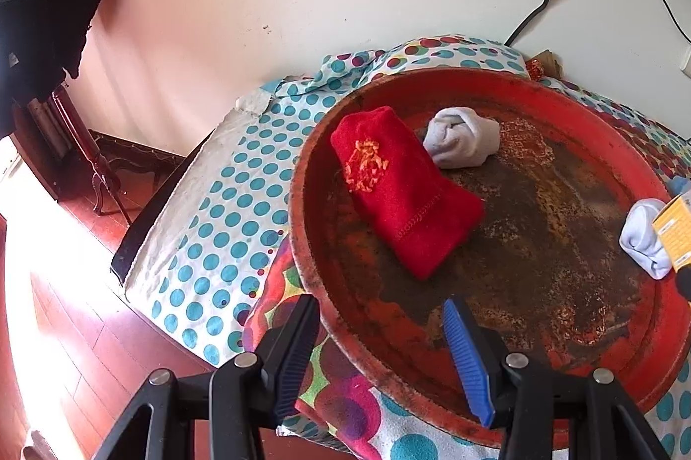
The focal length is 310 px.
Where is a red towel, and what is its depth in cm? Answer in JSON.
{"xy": [422, 213], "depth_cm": 16.2}
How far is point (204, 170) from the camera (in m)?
0.44
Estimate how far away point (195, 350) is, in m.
0.28
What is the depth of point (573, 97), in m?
0.34
